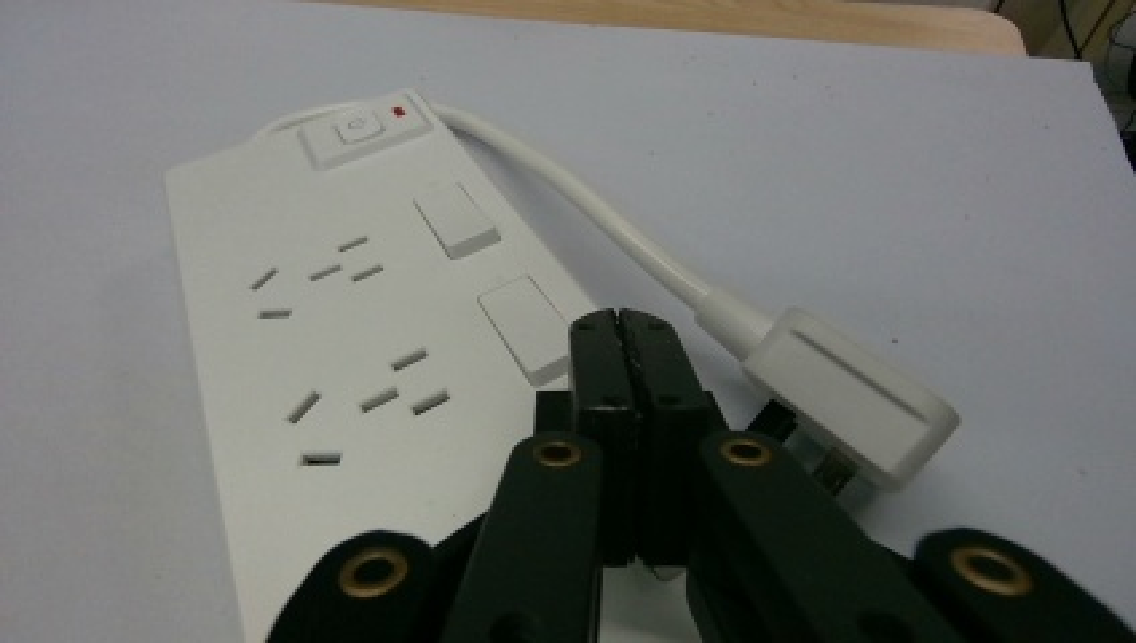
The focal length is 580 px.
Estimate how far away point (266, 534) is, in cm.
10.4
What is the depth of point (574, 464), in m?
0.069
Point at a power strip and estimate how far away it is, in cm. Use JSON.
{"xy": [363, 352], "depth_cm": 12.8}
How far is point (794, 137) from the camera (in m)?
0.209
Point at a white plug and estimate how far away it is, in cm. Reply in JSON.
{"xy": [847, 395], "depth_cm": 10.3}
